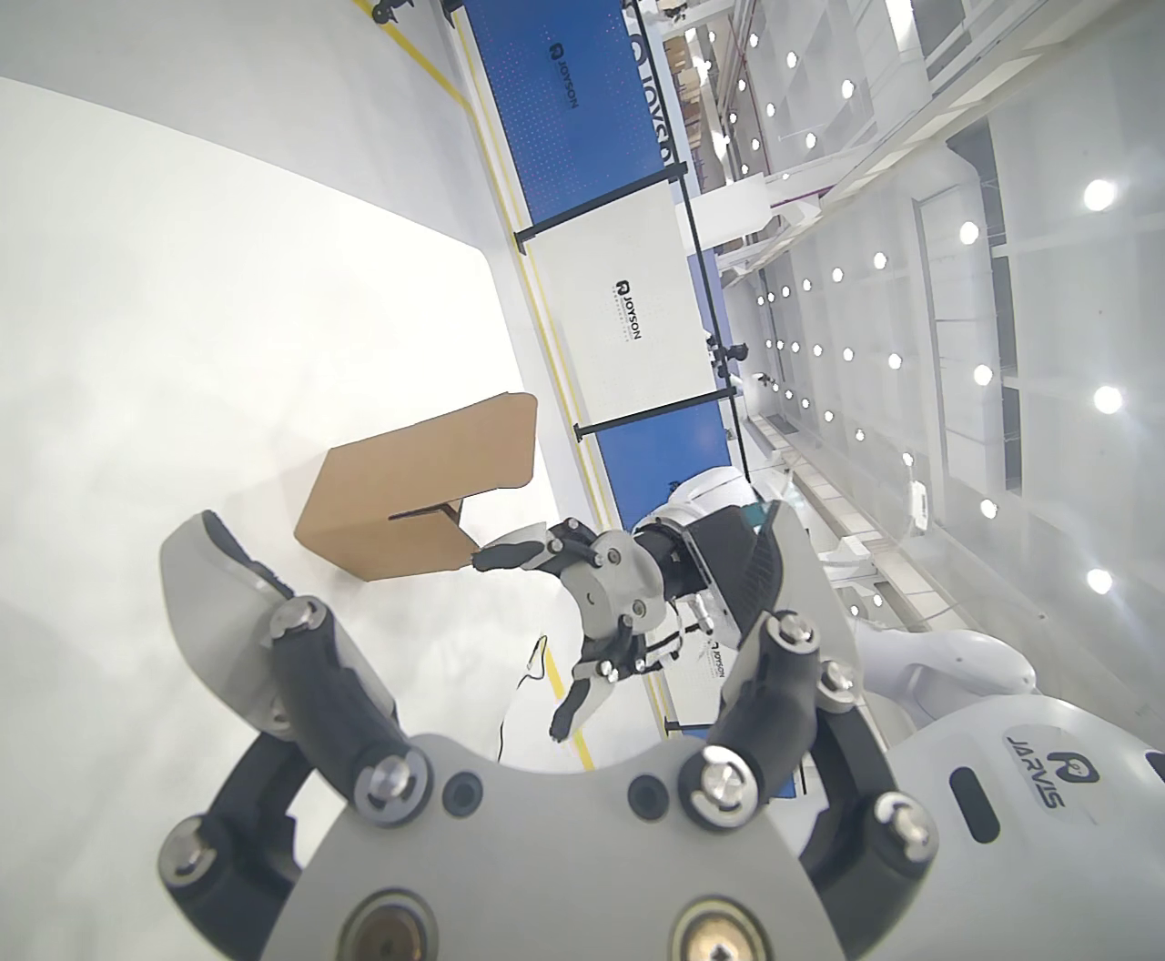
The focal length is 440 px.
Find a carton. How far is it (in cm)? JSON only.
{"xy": [410, 490], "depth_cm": 27.3}
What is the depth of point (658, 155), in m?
2.468
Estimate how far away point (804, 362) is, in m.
6.499
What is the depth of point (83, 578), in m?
0.180
